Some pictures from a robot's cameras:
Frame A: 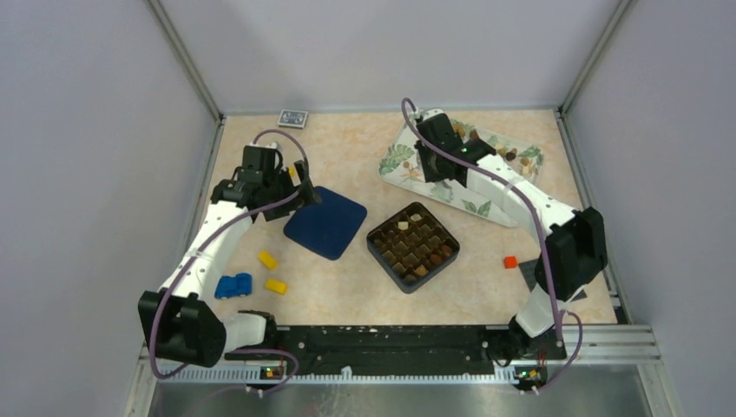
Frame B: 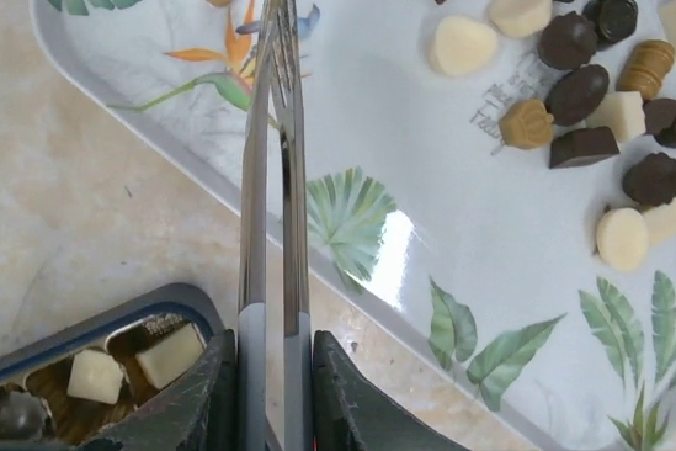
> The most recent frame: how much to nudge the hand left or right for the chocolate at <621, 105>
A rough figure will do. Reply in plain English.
7 inches right, approximately.
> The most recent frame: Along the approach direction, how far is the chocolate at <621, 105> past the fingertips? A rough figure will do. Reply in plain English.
7 inches from the fingertips.
